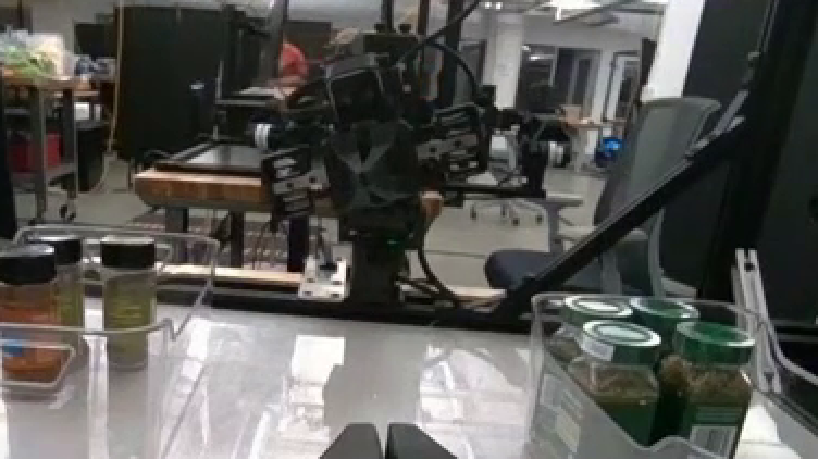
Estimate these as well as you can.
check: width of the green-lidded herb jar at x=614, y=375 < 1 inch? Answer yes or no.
No
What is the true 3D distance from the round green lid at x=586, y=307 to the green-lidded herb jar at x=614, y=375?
2.3 inches
